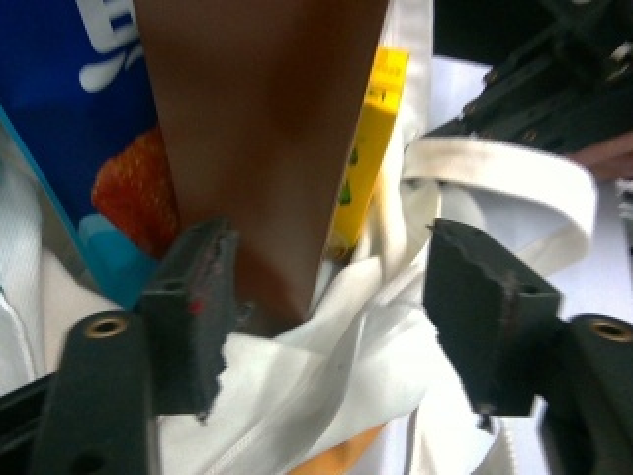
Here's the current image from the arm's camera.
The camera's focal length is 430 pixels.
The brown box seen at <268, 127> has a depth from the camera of 106 mm.
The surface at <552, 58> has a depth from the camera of 224 mm.
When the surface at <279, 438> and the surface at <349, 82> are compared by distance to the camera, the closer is the surface at <349, 82>.
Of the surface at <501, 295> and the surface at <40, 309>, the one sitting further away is the surface at <40, 309>.
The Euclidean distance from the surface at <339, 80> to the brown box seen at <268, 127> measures 23 mm.
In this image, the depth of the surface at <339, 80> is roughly 90 mm.
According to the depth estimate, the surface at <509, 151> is 205 mm from the camera.
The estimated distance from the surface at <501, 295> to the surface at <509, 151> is 151 mm.
